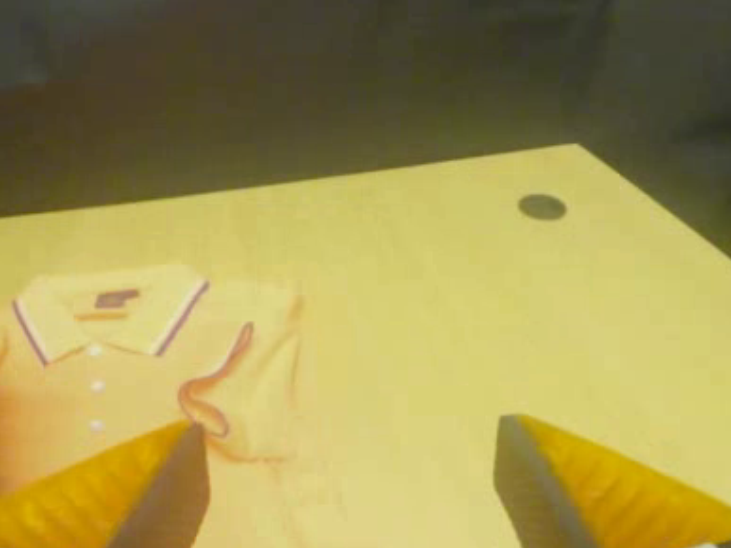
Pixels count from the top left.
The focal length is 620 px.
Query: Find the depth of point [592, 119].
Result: 72.9cm.
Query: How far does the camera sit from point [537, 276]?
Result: 54.3cm.
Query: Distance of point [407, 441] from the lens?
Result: 39.9cm.
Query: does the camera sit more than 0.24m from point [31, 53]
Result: Yes.
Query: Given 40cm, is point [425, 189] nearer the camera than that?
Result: No.
